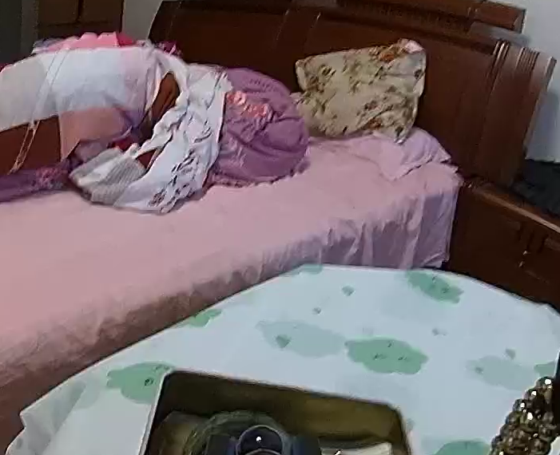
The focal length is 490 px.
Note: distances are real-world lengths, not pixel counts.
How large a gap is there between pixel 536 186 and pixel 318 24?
1.040 m

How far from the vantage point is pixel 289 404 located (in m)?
0.279

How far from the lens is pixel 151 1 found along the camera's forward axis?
9.378ft

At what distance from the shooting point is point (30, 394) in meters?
0.555

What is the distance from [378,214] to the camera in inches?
44.94

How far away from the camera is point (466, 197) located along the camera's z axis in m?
1.429

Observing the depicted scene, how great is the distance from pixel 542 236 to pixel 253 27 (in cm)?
148.6

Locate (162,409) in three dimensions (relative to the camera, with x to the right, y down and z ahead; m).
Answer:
(-0.069, 0.105, 0.267)

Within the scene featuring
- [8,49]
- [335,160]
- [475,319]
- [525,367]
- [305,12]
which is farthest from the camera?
[8,49]

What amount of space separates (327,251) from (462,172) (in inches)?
29.52

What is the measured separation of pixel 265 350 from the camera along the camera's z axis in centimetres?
36.7

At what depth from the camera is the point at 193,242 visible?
0.853 meters

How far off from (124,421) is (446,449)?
219 mm

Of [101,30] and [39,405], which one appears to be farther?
[101,30]

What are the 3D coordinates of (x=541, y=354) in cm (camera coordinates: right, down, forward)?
(25.1, 10.9, 41.0)

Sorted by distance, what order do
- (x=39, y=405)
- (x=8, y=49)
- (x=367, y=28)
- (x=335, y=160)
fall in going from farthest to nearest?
(x=8, y=49), (x=367, y=28), (x=335, y=160), (x=39, y=405)

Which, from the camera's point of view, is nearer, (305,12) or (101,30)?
(305,12)

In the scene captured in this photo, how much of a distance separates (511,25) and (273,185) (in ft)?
3.322

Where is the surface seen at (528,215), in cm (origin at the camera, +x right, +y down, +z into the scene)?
(72.0, -6.0, 130.6)

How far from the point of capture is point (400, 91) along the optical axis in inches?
60.13

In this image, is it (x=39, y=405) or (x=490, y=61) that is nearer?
(x=39, y=405)

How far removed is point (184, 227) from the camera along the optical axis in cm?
89.7

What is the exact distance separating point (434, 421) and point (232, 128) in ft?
2.994
